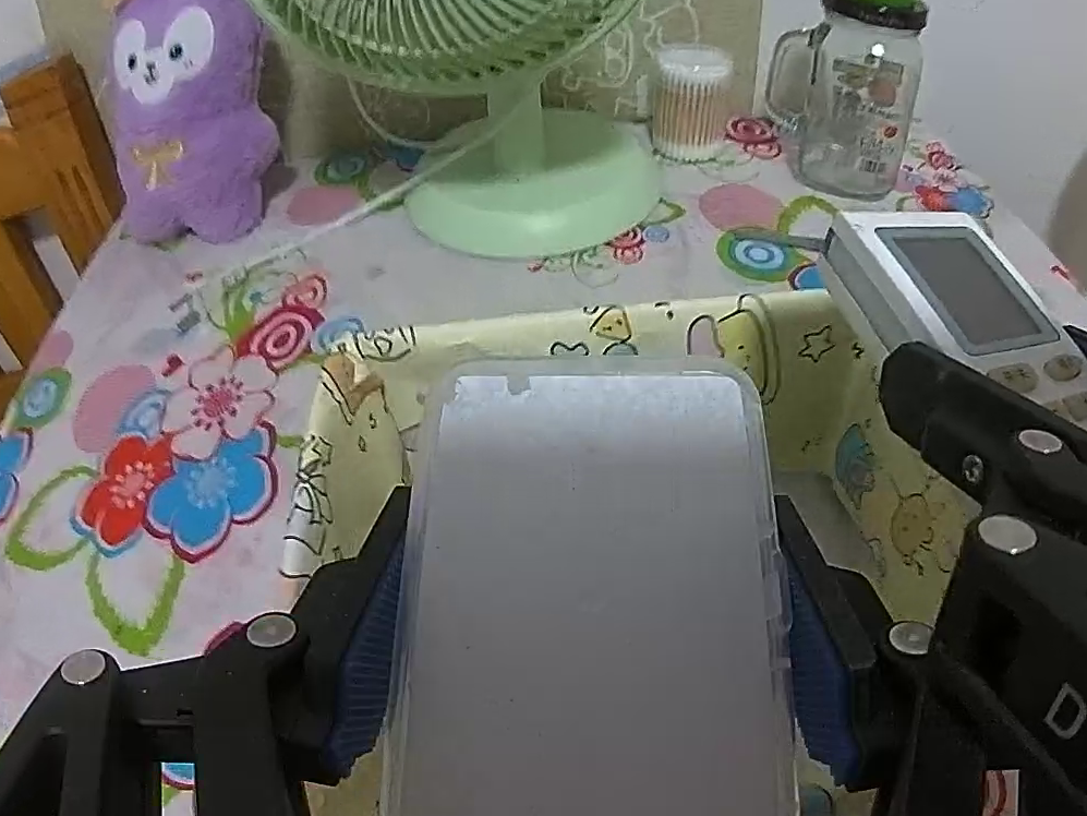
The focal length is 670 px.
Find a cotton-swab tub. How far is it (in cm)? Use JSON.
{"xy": [691, 103], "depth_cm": 44.2}
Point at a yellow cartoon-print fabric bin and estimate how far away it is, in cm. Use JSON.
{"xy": [910, 516], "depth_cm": 19.7}
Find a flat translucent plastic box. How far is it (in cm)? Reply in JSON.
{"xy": [596, 615], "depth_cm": 8.8}
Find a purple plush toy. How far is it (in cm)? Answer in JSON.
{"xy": [188, 92], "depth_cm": 36.1}
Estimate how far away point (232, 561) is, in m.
0.24
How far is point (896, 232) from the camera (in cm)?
14.0
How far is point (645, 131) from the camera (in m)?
0.51
